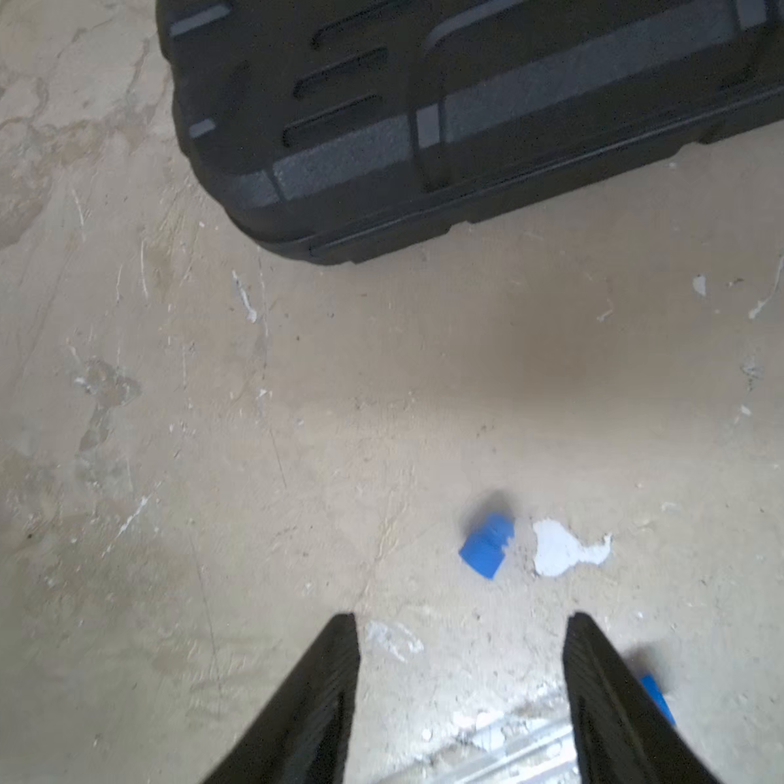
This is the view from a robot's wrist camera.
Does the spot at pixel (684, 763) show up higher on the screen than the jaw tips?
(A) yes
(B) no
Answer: (B) no
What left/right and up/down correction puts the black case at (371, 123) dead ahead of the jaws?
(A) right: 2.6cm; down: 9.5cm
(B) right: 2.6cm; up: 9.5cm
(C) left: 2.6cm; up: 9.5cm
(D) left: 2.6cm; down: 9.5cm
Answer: (C) left: 2.6cm; up: 9.5cm
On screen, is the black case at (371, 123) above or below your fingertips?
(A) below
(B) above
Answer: (B) above
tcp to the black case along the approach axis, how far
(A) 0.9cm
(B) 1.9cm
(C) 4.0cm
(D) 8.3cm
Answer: (D) 8.3cm
